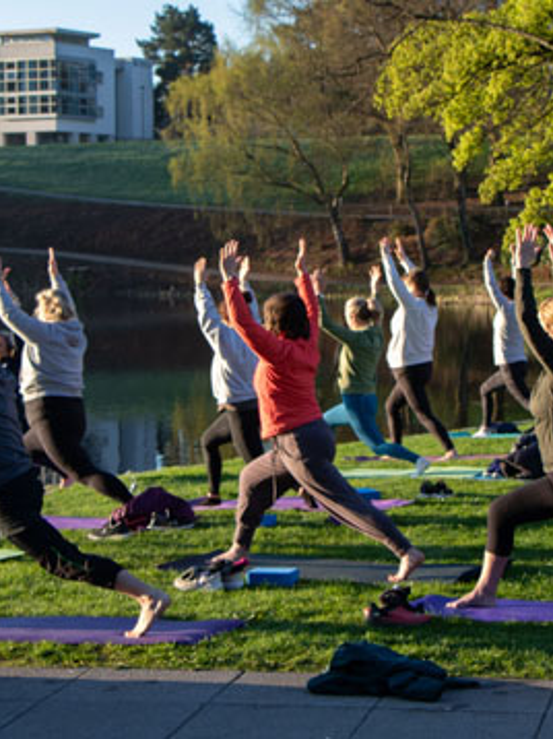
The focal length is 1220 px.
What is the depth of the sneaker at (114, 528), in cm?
1018.0
